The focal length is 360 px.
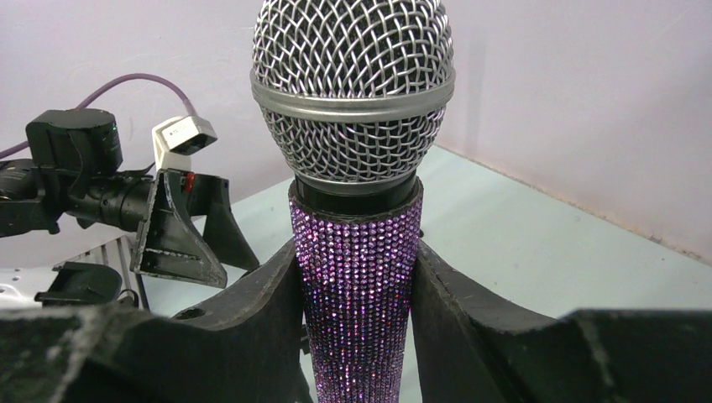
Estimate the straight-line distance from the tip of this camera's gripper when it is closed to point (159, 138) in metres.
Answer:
0.31

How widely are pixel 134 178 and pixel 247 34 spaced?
0.48 meters

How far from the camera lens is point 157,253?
13.24 inches

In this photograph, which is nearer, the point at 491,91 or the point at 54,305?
the point at 54,305

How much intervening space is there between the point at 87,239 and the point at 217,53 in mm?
465

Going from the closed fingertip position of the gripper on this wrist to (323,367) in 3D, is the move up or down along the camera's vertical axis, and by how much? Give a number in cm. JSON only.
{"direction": "down", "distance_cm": 4.4}

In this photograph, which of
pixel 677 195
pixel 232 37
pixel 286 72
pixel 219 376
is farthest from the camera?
pixel 232 37

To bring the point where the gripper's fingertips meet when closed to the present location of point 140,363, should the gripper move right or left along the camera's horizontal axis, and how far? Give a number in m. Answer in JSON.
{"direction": "left", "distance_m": 0.024}

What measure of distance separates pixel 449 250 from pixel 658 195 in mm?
334

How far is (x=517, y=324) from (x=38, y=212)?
449mm

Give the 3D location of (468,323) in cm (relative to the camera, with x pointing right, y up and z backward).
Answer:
(2.1, -2.3, -6.8)

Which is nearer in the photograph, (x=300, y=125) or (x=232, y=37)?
(x=300, y=125)

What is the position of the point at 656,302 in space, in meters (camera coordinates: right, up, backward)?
(0.405, -0.135, -0.486)

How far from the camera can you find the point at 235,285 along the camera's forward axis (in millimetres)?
94

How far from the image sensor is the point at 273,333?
84mm

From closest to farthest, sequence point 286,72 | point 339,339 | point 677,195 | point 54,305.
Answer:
point 286,72
point 339,339
point 54,305
point 677,195

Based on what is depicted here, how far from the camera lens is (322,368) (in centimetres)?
13.4

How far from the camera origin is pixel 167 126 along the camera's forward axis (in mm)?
372

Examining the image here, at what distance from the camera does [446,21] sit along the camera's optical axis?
83 mm

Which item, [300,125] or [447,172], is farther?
[447,172]

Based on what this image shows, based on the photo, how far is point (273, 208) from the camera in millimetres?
784

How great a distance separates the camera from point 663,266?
0.53m

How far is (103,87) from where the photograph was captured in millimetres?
636

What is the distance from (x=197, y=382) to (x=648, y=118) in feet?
2.21

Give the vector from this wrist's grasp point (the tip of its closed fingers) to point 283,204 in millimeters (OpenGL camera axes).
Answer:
(-166, 14, -646)

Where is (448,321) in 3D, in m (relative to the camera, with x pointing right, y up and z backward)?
(0.020, -0.027, -0.081)

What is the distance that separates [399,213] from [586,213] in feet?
2.21
